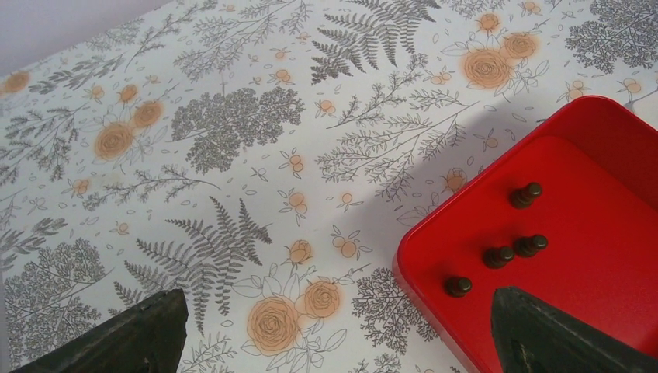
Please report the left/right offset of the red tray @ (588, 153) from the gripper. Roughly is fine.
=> 20 cm to the right
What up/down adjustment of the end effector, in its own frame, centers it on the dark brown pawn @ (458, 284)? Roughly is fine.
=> 8 cm down
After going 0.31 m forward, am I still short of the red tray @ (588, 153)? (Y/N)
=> N
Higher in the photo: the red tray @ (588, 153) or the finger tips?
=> the red tray @ (588, 153)
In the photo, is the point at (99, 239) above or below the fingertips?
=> above
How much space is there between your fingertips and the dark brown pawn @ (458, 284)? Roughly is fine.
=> 16 cm
